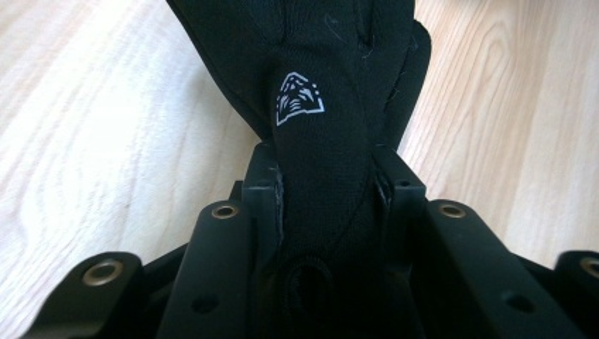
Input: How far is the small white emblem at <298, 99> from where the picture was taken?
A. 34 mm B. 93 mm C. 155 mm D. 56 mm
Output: B
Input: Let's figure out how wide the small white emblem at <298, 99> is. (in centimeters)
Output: 1.4 cm
